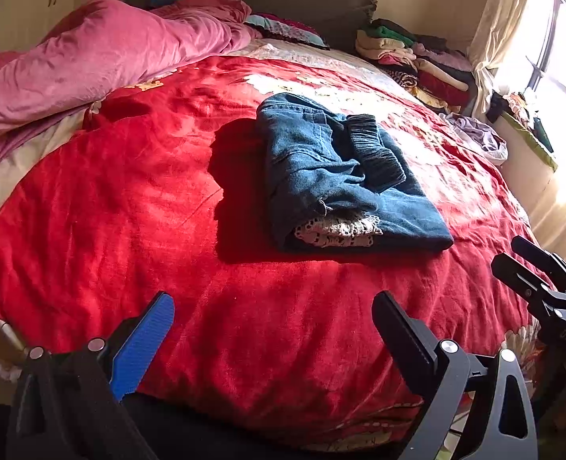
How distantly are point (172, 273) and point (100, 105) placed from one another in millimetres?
289

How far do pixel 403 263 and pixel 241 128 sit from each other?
23.0 centimetres

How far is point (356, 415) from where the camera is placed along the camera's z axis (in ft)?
0.45

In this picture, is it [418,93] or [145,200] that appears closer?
[145,200]

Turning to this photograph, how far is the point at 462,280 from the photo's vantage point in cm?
20.4

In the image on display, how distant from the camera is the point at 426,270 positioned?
0.20 meters

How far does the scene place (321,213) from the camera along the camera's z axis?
155 mm

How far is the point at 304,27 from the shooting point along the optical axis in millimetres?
1284

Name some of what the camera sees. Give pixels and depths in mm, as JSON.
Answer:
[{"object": "blanket", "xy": [152, 212], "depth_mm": 172}]

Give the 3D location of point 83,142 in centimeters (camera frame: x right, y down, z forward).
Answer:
(-20.9, -9.3, 18.2)

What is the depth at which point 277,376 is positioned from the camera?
0.13m

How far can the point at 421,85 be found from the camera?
1.36 metres

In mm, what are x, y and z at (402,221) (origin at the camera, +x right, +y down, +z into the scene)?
(107, -7, 200)

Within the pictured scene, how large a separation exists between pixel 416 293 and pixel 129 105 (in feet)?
1.23

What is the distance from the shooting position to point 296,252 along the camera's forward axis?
0.18m

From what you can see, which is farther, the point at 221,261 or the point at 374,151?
the point at 374,151

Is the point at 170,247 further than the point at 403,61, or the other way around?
the point at 403,61

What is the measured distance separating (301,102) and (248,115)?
0.242 feet
